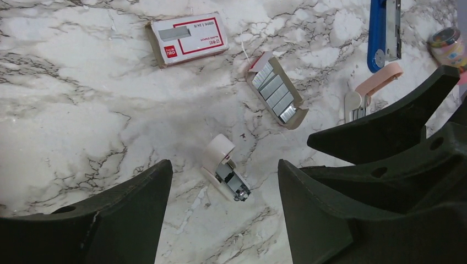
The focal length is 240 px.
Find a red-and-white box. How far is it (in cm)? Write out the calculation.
Position in the image: (188, 38)
Endpoints: (151, 45), (223, 27)
Size in pixels = √((223 − 151)² + (45 − 27)²) = 74 px
Actual size ≈ 7.0 cm
Depth = focal length × actual size / size in pixels = 240 × 7.0 / 74 = 22.7 cm
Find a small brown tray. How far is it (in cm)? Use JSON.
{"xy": [275, 92], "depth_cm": 27.8}
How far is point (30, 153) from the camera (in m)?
0.177
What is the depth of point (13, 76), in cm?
17.0
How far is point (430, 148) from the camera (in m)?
0.117
